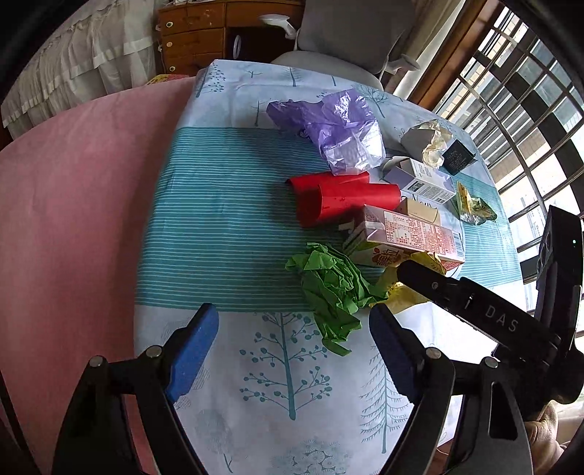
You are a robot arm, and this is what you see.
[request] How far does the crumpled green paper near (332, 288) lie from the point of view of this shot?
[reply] 7.0 in
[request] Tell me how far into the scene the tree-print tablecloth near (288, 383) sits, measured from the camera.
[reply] 6.9 in
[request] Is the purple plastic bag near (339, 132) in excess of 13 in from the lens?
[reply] nope
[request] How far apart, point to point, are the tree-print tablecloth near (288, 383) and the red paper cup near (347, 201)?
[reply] 6.8 in
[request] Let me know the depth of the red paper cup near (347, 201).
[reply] 7.7 in
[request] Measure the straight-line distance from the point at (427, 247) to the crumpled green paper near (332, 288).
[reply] 4.1 in
